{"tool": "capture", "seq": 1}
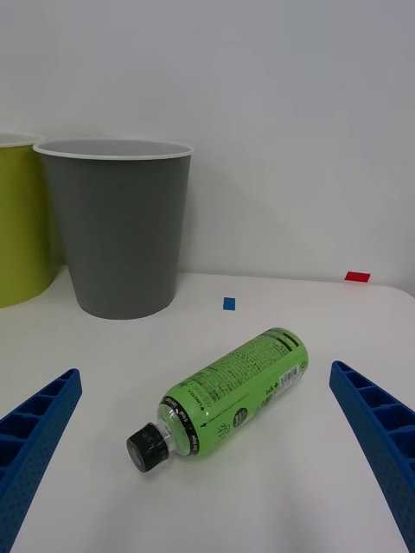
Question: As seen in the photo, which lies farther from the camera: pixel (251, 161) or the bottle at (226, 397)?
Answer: Pixel (251, 161)

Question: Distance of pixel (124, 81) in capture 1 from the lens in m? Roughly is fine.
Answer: 0.51 m

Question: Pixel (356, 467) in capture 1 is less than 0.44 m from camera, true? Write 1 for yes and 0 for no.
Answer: 1

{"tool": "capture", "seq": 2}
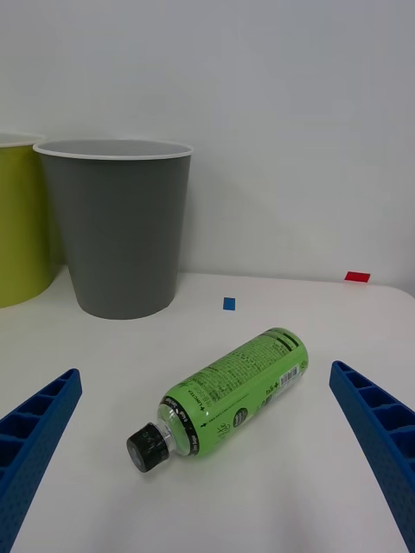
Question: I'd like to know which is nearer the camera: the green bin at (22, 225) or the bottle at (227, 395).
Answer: The bottle

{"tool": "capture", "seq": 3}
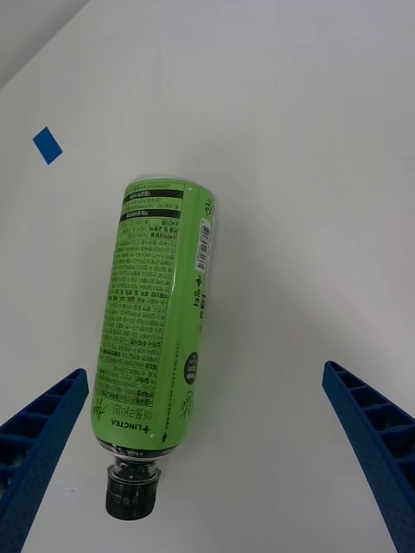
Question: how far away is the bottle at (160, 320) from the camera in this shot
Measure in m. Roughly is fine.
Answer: 0.19 m

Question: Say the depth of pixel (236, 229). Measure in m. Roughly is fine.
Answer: 0.25 m

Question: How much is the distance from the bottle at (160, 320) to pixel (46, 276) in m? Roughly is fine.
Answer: 0.15 m

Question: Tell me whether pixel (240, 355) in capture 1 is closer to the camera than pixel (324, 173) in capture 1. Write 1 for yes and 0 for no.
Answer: 1

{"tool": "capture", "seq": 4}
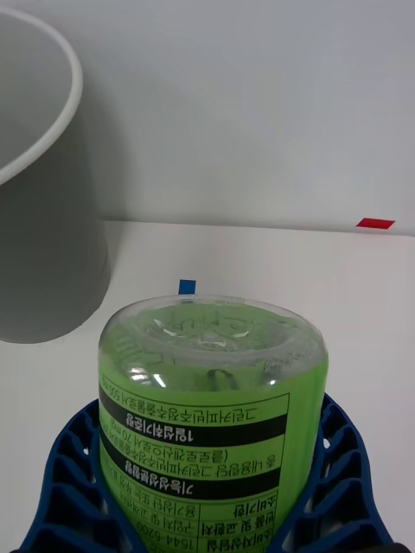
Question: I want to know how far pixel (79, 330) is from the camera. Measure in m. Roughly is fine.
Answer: 0.37 m

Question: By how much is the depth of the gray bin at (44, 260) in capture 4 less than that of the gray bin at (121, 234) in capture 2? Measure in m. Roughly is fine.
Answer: 0.18 m

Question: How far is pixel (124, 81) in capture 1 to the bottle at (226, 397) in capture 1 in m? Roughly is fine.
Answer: 0.47 m

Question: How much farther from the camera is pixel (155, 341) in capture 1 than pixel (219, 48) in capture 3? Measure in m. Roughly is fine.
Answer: 0.17 m

